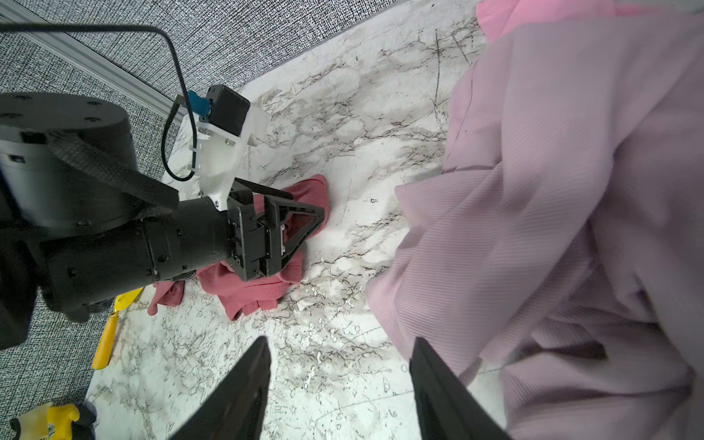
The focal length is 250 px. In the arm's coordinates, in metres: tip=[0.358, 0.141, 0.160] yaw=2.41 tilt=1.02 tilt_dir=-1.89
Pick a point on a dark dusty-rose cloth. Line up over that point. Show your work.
Dark dusty-rose cloth: pixel (243, 297)
Where the gripper would land: (434, 339)
Error right in the image ~ -0.229 m
Error up in the image ~ 0.046 m
Image right, in the arm's axes = (cos(yaw), sin(yaw)) = (cos(2.41), sin(2.41)) = (-0.744, 0.668)
Image up, in the arm's axes = (-sin(yaw), cos(yaw)) = (-0.668, -0.744)
Move = error right * image right + error up * image up = -0.229 * (-0.744, 0.668) + 0.046 * (-0.668, -0.744) = (0.140, -0.187) m
Goal = tip + move = (0.358, 0.141) + (0.140, -0.187) = (0.498, -0.046) m
Distance to move = sqrt(0.140**2 + (-0.187)**2) = 0.234 m
Lined up before moving (within 0.02 m)? 0.234 >= 0.02, so no
